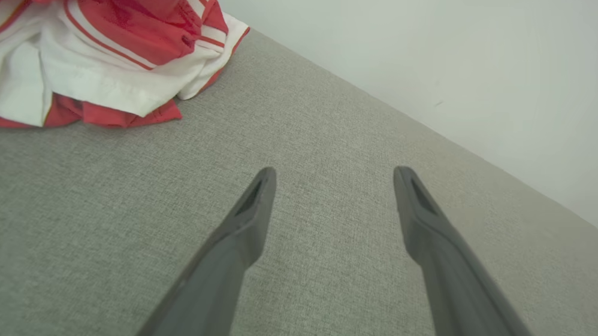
What is the depth value of the point at (484, 46)? Give it in centimetres.
Answer: Somewhere near 53 centimeters.
the point at (391, 122) further than 80 centimeters from cam
Return a boolean.
Answer: False
Is the point at (574, 105) or the point at (391, 259) the nearer one?
Answer: The point at (391, 259) is closer to the camera.
What distance separates the point at (229, 254) from the camera? Give it in centimetres.
Answer: That's 8 centimeters.
Could you estimate how far the point at (346, 26) is from the camera? Give it in centimetres.
Answer: About 56 centimeters from the camera.
From the point at (574, 105), how far is the point at (229, 254)? Give it in centimetres.
Answer: Just about 78 centimeters.
